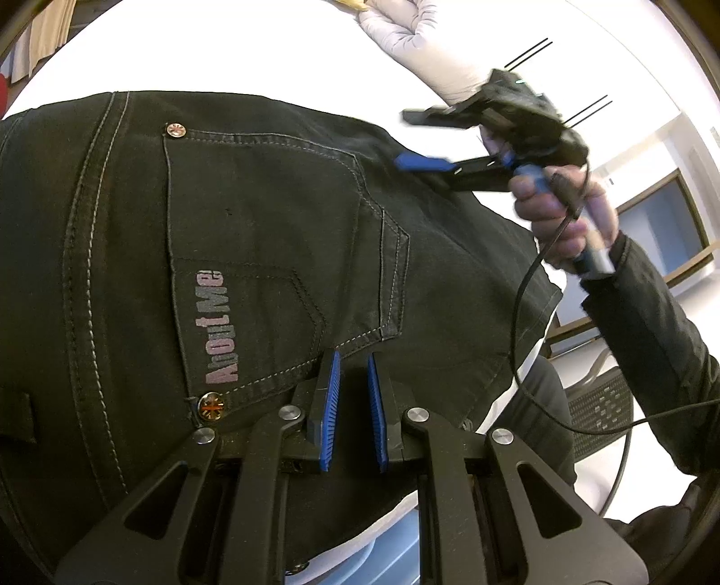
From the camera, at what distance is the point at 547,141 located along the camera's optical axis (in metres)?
0.169

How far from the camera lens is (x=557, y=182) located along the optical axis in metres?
0.160

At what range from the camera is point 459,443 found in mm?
71

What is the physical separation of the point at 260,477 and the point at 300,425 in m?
0.027

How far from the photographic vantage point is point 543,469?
53mm

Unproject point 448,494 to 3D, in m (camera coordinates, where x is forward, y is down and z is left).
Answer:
(0.051, 0.047, -0.022)

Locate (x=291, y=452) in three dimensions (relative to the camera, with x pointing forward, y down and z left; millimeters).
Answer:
(71, 46, 19)

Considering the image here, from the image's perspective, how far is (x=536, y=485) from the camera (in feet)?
0.170

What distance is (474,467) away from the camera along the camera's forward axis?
69 mm

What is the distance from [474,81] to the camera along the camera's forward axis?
769mm

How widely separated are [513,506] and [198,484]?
78 mm

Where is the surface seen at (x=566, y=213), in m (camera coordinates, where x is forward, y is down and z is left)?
(0.165, -0.065, -0.165)

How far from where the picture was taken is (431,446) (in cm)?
7.0

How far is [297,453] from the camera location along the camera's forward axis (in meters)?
0.071
